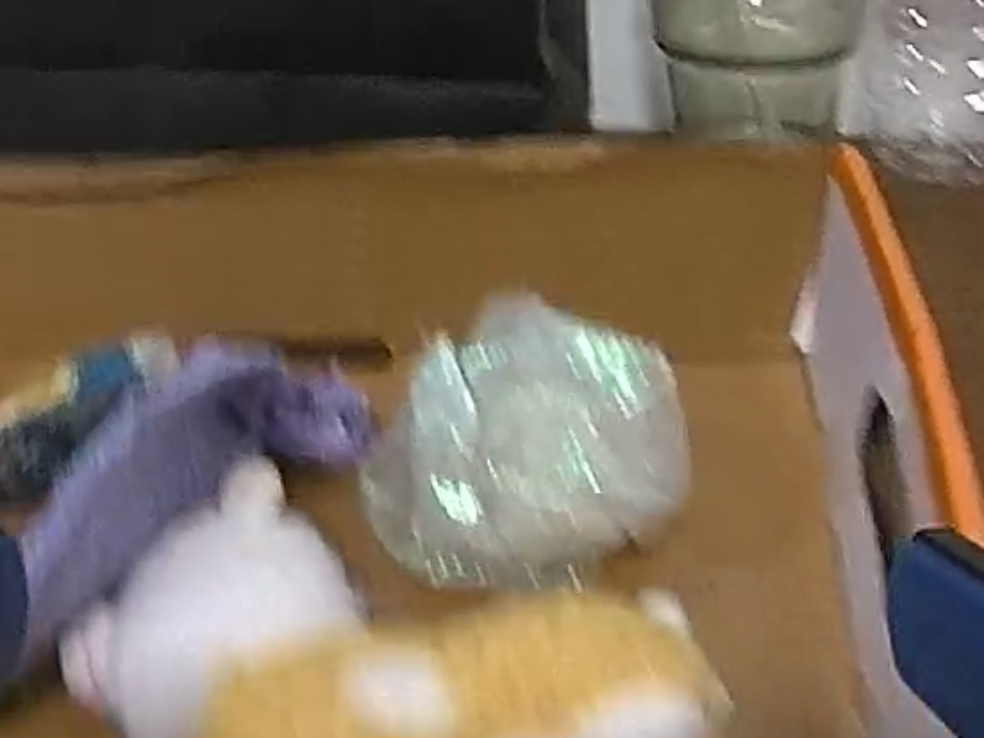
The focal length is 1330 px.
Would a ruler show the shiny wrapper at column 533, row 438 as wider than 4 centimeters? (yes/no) Yes
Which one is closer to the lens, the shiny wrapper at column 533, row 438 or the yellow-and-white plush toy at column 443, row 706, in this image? The yellow-and-white plush toy
